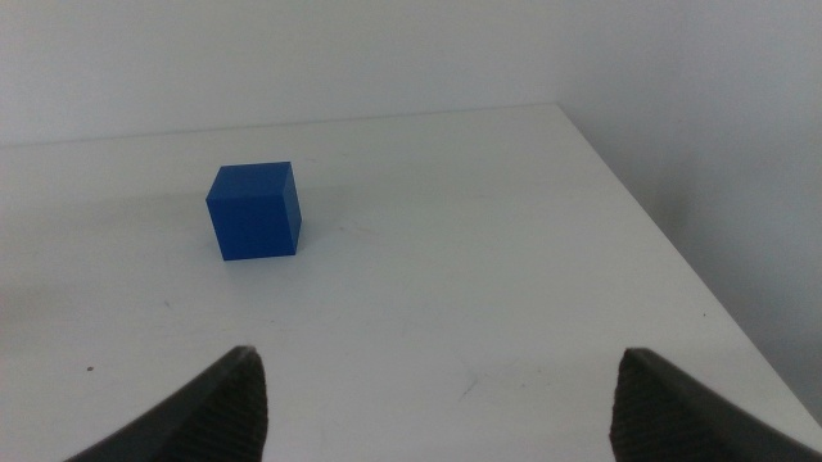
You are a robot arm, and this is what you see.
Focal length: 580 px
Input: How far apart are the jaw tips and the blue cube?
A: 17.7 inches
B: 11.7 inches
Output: B
